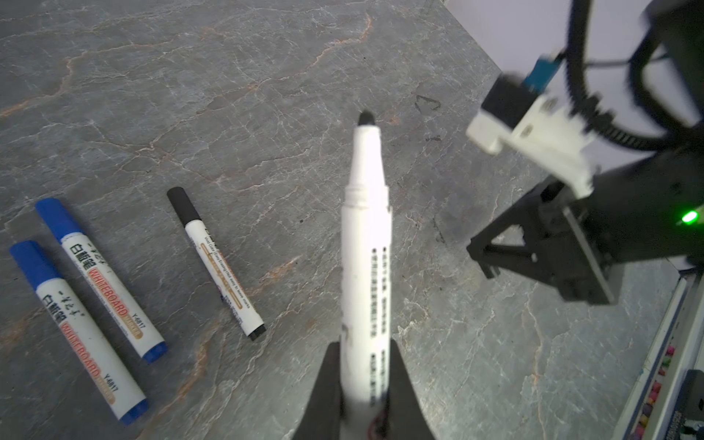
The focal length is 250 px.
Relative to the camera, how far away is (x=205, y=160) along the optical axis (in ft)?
0.790

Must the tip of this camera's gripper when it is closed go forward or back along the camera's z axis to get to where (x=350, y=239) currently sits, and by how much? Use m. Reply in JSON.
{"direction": "back", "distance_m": 0.034}

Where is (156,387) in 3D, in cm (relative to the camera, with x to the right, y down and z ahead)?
(-13.6, 10.8, 16.8)

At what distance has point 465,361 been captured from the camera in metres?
0.234

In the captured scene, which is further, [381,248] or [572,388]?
[572,388]

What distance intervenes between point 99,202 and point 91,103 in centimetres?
10.1

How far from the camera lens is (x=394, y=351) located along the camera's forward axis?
0.074 m

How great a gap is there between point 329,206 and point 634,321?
410 mm

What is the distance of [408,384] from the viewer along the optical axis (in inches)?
2.51

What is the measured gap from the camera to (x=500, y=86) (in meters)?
0.171

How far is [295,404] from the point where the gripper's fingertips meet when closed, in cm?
12.9

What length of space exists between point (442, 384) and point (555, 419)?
0.401 ft

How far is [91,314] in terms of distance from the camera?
0.569 feet

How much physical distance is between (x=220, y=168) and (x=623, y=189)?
1.007 ft

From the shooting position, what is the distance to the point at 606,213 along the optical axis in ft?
0.491

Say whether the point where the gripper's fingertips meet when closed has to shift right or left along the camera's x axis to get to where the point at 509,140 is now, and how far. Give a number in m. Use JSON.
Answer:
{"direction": "right", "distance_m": 0.107}

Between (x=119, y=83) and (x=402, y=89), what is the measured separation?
1.092ft

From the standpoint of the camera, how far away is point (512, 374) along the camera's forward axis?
0.242 meters

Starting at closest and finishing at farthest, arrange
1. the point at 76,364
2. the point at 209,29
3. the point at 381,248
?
the point at 381,248 < the point at 76,364 < the point at 209,29

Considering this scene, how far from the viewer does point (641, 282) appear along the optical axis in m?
0.351

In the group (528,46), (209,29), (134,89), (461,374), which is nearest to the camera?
(461,374)

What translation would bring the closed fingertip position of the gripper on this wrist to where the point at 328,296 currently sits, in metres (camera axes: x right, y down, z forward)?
(-0.024, 0.016, 0.129)

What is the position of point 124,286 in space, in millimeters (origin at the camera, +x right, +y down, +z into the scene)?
(-174, 49, 185)

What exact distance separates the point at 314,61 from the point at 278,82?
0.069 m

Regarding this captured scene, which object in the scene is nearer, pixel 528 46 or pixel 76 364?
pixel 76 364

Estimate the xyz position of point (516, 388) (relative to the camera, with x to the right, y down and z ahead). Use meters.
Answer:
(0.153, 0.155, 0.237)
